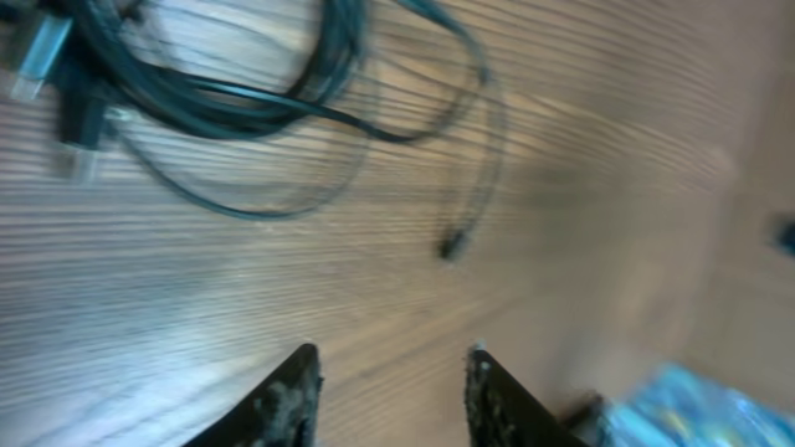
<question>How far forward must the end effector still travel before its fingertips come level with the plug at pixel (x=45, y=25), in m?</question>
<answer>0.071 m.</answer>
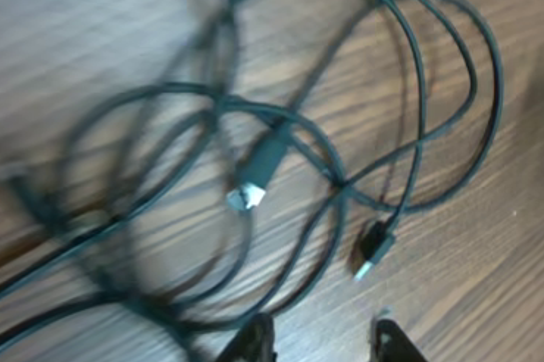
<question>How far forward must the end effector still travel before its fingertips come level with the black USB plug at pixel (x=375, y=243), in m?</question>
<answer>0.133 m.</answer>
